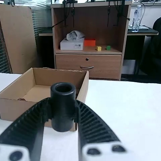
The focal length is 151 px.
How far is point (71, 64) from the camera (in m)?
1.271
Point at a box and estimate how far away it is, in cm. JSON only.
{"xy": [36, 87], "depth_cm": 41.2}
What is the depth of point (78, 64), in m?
1.263
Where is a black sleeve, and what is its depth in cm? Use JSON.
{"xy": [63, 106], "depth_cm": 11.3}
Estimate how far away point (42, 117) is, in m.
0.109
